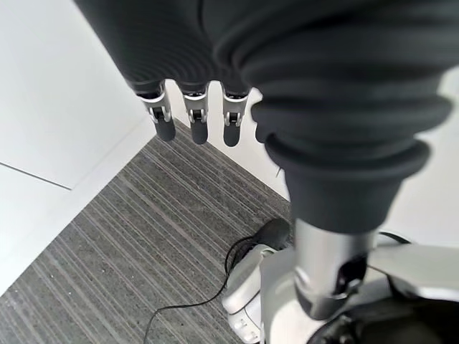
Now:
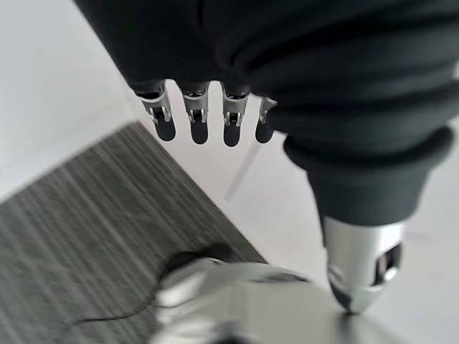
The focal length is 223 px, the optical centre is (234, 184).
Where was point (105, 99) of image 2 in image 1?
[143, 103]
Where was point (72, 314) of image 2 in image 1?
[153, 303]
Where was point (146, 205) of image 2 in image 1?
[198, 196]
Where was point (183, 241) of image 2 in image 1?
[238, 224]
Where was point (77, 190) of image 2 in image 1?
[137, 193]
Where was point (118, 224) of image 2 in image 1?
[177, 218]
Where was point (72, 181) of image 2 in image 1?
[131, 186]
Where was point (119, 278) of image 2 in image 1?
[188, 266]
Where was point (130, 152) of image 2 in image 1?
[174, 149]
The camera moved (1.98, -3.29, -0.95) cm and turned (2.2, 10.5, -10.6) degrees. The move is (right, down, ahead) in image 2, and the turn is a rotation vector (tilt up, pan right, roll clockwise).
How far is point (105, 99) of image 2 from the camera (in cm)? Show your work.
Same point in image 1: (143, 103)
Lens distortion: small
With the camera's turn undone = (143, 103) rotated by (-2.2, -10.5, 10.6) degrees = (111, 85)
Disparity in y = 85 - 99 = -14 px
Pixels from centre = 85 - 184 = -99 px
Depth = (focal length * move down - pixels from centre * move ahead) / disparity = (223 * (-3.29) - (-99) * (-0.95)) / (-14) = (-733.67 - 94.05) / (-14) = -827.72 / (-14) = 59.1 cm
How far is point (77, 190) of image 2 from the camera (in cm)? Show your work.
Same point in image 1: (137, 193)
Lens distortion: small
With the camera's turn undone = (137, 193) rotated by (-2.2, -10.5, 10.6) degrees = (83, 179)
Disparity in y = 179 - 190 = -11 px
Pixels from centre = 179 - 184 = -5 px
Depth = (focal length * move down - pixels from centre * move ahead) / disparity = (223 * (-3.29) - (-5) * (-0.95)) / (-11) = (-733.67 - 4.75) / (-11) = -738.42 / (-11) = 67.1 cm
